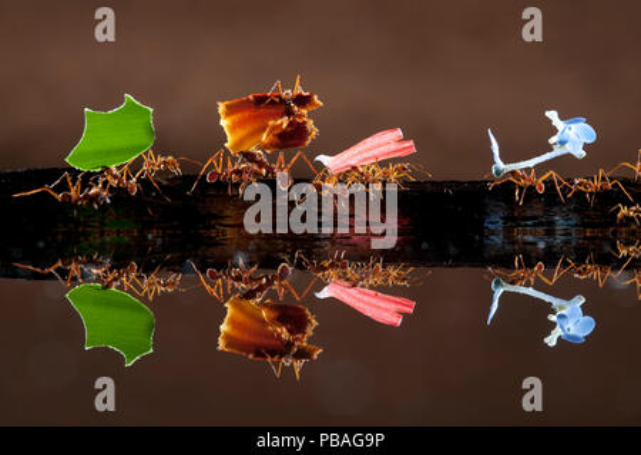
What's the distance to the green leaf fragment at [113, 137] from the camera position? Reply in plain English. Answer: Looking through the camera, the green leaf fragment at [113, 137] is about 11.8 centimeters away.
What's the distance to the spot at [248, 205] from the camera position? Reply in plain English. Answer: Looking through the camera, the spot at [248, 205] is about 12.2 centimeters away.
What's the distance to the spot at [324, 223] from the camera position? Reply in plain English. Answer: Looking through the camera, the spot at [324, 223] is about 12.4 centimeters away.
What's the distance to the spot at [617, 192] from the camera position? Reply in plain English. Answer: Looking through the camera, the spot at [617, 192] is about 12.7 centimeters away.
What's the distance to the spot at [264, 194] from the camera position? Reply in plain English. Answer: Looking through the camera, the spot at [264, 194] is about 12.2 centimeters away.
